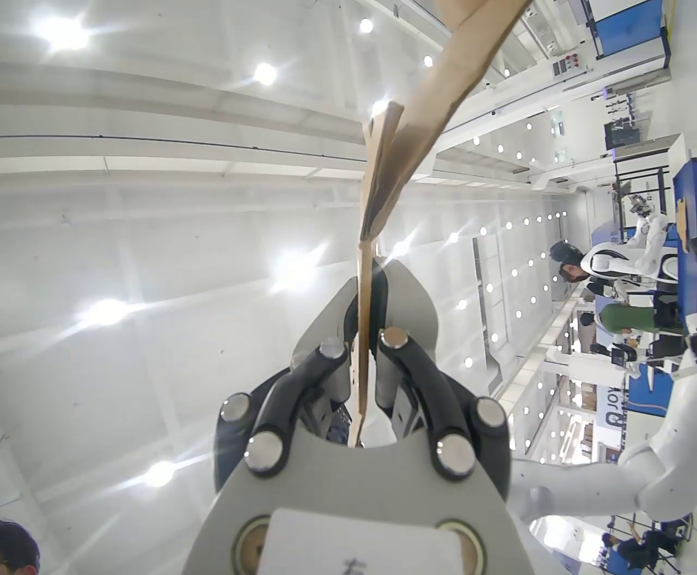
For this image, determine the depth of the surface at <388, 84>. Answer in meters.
Approximately 4.649 m.
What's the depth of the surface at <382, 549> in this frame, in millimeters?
Approximately 44 mm.
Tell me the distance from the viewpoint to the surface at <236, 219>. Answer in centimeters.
Approximately 378.0 cm.
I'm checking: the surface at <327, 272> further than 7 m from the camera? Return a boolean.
False
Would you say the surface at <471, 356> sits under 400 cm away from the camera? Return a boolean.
False
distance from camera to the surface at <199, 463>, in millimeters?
Approximately 3219 mm.
